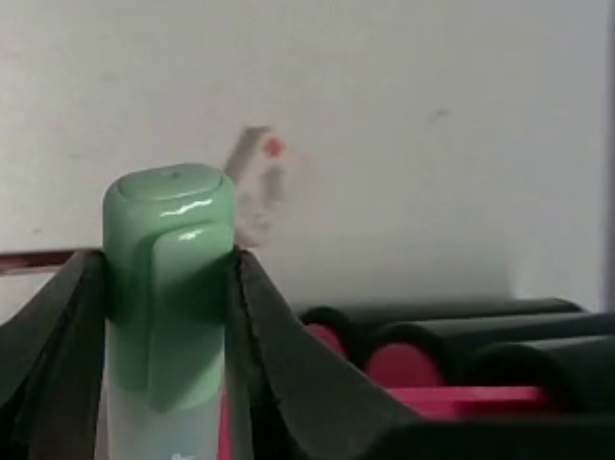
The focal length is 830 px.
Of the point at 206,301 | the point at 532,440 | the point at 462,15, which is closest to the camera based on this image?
the point at 532,440

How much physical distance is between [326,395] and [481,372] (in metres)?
0.27

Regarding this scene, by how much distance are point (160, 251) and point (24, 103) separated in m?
0.25

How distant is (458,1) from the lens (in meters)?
0.53

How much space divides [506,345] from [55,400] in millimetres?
269

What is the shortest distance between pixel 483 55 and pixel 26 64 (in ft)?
1.00

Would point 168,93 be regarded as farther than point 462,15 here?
No

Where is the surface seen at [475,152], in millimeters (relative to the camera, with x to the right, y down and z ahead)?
(105, -50, 539)

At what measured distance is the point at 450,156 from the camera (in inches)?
20.71

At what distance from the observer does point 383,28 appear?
0.49 meters

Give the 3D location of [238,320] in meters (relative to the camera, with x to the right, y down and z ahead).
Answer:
(-0.010, 0.013, 0.117)

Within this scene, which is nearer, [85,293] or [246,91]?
[85,293]

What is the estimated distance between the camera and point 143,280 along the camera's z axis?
0.462 ft

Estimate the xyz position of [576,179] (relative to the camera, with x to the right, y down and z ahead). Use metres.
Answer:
(0.186, -0.036, 0.602)

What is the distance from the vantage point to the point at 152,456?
0.16 meters

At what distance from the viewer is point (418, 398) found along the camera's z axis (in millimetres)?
313

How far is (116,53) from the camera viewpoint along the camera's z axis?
1.263 ft

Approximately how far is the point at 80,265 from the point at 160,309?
0.02 metres

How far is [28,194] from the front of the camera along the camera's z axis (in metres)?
0.36

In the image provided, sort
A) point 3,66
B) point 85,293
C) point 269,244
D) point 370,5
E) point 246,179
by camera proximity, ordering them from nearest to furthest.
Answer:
point 85,293 < point 3,66 < point 246,179 < point 269,244 < point 370,5

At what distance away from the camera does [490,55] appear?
1.789ft

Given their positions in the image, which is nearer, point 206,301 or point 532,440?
point 532,440

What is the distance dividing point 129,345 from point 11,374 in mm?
61
